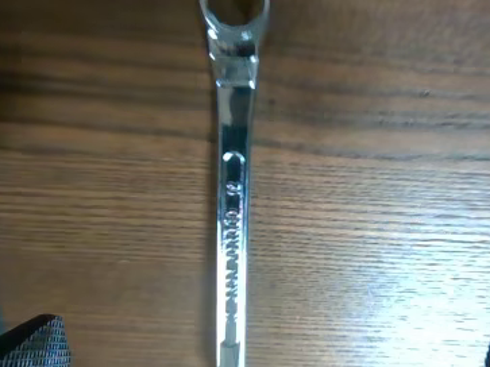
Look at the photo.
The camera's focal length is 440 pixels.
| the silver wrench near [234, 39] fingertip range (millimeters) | 75 |
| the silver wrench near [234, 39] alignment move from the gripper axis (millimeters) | left: 11, up: 57 |
